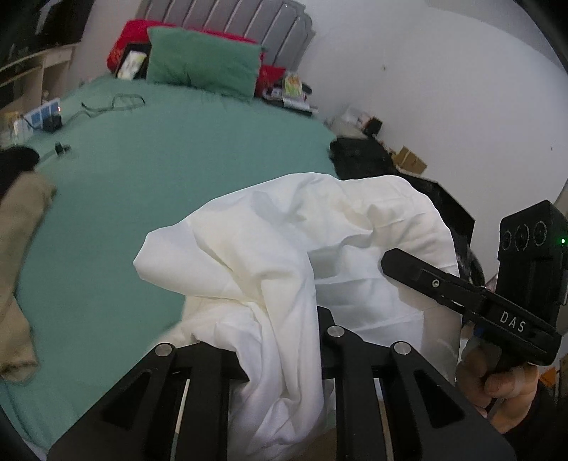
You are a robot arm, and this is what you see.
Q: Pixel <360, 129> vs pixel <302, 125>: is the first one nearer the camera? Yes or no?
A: No
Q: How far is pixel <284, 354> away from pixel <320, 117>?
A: Approx. 240.0 cm
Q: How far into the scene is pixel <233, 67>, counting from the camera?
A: Approx. 86.1 cm
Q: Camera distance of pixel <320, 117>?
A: Approx. 207.0 cm
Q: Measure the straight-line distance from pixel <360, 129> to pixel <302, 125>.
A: Approx. 140.8 cm
